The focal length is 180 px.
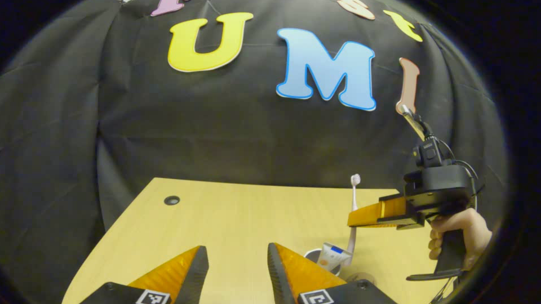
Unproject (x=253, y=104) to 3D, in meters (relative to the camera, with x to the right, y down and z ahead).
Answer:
(-0.057, -0.204, 0.655)

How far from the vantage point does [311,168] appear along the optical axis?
0.757m

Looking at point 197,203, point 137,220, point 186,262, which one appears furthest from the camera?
point 197,203

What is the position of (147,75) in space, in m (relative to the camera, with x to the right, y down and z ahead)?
(-0.478, -0.384, 0.557)

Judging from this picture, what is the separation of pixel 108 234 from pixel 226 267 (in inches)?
15.52

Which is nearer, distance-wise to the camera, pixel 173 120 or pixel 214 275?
pixel 214 275

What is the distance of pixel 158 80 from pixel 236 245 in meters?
0.734

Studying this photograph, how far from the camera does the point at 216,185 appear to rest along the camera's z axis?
698mm

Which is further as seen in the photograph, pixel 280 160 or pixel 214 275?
pixel 280 160

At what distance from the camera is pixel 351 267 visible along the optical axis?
369 mm

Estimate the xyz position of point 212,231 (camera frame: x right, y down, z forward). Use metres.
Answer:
(-0.158, 0.255, 0.443)

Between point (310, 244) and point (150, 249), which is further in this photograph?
point (310, 244)

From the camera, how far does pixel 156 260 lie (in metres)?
0.294

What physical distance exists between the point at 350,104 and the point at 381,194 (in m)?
0.526

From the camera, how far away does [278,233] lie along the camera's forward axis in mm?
475

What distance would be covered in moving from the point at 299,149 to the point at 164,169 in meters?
0.586

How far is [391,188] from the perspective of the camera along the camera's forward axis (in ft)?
2.814

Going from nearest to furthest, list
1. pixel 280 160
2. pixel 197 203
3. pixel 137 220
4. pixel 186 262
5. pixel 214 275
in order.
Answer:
pixel 186 262 → pixel 214 275 → pixel 137 220 → pixel 197 203 → pixel 280 160

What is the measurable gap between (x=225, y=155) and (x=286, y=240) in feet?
1.411

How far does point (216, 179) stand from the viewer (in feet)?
2.373

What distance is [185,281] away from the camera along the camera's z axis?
7.0 centimetres

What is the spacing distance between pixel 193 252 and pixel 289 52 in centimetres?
74.4

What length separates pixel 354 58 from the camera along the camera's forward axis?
62.9 cm
